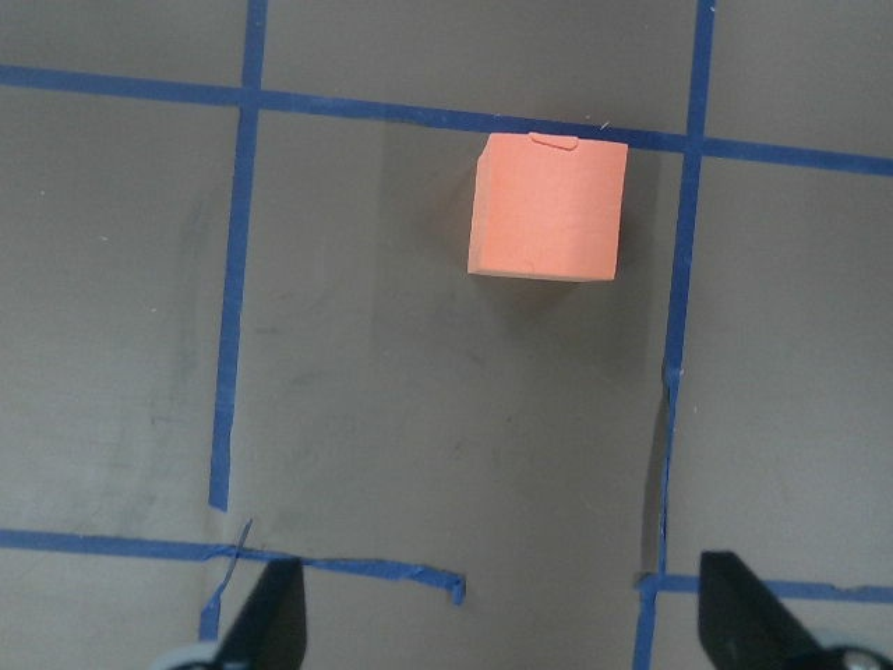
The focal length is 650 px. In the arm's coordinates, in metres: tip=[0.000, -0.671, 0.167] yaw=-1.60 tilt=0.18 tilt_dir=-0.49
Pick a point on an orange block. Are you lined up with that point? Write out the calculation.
Orange block: at (547, 189)
Where the gripper would land: (447, 464)
Error right in the picture ≈ 0.042 m
Error up in the picture ≈ 0.128 m
Picture right, in the arm's axes = (cos(yaw), sin(yaw)) = (cos(-1.60), sin(-1.60)) = (-0.029, -1.000)
Picture up, in the arm's axes = (-sin(yaw), cos(yaw)) = (1.000, -0.029)
Move = error right × picture right + error up × picture up = 0.042 × (-0.029, -1.000) + 0.128 × (1.000, -0.029) = (0.127, -0.046) m
New position = tip + move = (0.000, -0.671) + (0.127, -0.046) = (0.127, -0.717) m
Length of the move = √(0.127² + (-0.046)²) = 0.135 m
Lined up (within 0.02 m)? 0.135 ≥ 0.02, so no
